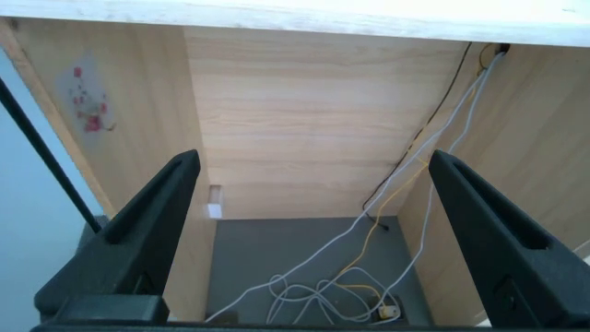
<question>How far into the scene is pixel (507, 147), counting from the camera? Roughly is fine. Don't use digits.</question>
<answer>Seven hundred ten millimetres</answer>
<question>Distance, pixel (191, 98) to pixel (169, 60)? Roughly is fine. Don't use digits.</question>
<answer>One hundred seventy-five millimetres</answer>
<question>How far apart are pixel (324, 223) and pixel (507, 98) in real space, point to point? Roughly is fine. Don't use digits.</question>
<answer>Seven hundred millimetres</answer>
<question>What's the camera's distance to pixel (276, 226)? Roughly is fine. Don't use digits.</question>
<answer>One thousand one hundred fifty-seven millimetres</answer>
